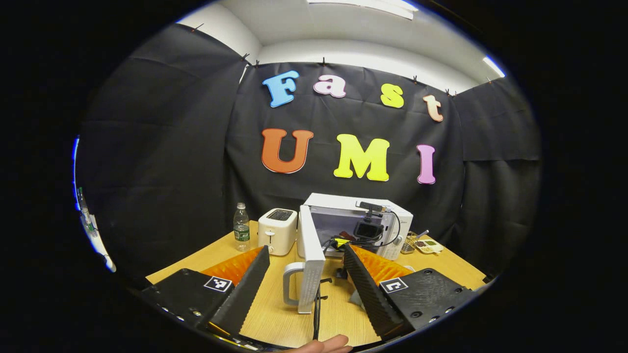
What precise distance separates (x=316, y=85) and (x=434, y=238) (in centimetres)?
148.0

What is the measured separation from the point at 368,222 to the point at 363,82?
1.030m

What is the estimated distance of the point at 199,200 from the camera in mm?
697

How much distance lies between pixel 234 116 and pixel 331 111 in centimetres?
61.9

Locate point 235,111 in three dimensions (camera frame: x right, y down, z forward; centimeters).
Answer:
(-49.3, -49.9, 84.7)

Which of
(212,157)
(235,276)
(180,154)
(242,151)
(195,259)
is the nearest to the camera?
(235,276)

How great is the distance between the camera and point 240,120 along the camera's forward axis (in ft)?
2.792

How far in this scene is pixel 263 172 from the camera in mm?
871

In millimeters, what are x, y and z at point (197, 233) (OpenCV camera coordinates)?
(-655, 356, 673)

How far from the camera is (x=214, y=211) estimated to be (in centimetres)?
78.9

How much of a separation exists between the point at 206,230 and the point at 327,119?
3.444ft

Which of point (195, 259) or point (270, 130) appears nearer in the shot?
point (195, 259)

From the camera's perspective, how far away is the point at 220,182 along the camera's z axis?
0.819m

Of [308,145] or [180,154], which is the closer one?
[180,154]

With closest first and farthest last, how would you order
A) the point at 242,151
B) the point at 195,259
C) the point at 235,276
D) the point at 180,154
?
the point at 235,276, the point at 195,259, the point at 180,154, the point at 242,151

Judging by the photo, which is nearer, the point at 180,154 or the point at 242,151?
the point at 180,154

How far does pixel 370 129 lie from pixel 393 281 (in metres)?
0.953

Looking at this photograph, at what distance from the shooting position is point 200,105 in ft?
1.974

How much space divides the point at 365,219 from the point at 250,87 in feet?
3.663

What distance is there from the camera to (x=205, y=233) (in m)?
0.722

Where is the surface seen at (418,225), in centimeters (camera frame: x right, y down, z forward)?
(70.1, 35.3, 81.6)

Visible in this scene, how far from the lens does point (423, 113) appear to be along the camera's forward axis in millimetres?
818

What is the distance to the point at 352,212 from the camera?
1.623 feet
